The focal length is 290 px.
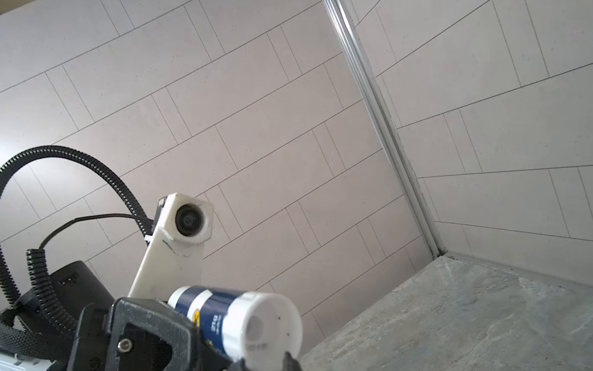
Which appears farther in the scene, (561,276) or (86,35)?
(86,35)

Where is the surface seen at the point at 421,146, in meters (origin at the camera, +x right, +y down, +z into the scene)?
(0.296, -0.081, 0.743)

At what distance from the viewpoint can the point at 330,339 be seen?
662 millimetres

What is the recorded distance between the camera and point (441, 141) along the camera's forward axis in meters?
0.68

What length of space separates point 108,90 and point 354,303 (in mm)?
784

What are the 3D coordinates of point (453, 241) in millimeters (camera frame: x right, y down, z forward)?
(400, 141, 779)

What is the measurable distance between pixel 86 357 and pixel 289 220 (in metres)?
0.60

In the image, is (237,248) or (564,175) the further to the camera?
(237,248)

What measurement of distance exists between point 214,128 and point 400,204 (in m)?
0.53

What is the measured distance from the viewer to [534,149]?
0.53 m

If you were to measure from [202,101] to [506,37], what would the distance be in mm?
578

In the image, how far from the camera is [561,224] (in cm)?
53.8

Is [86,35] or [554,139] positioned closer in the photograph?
[554,139]

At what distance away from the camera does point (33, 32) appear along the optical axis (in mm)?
595

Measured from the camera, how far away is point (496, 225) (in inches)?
25.53

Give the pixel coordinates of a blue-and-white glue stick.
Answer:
[224,318]

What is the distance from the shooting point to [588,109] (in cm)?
44.9

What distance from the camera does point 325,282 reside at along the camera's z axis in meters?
0.75
